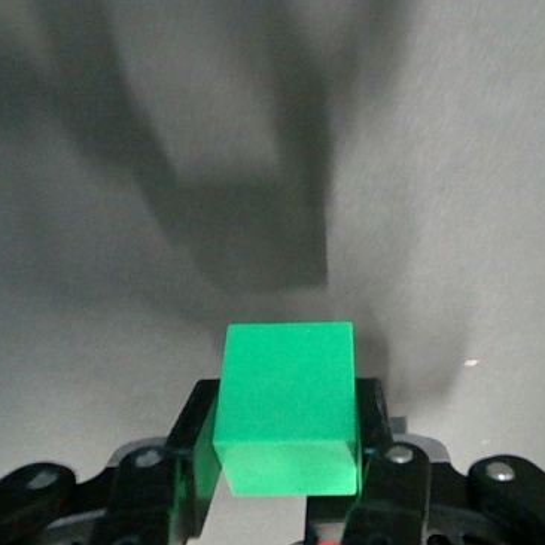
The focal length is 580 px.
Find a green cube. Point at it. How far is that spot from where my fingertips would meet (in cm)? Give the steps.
Where the fingertips would meet: pixel (290, 437), depth ≈ 16.4 cm
Green cube: pixel (286, 414), depth ≈ 14.0 cm
Ahead = object depth - fingertip depth = 14.0 - 16.4 = -2.4 cm
Right of the fingertips ≈ 0.1 cm
Down from the fingertips ≈ -1.5 cm
Total distance = sqrt(ahead^2 + right^2 + down^2) = sqrt((-2.4)^2 + 0.1^2 + (-1.5)^2) = 2.8 cm
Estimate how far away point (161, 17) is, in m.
0.133
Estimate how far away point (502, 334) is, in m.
0.217
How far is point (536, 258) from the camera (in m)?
0.190
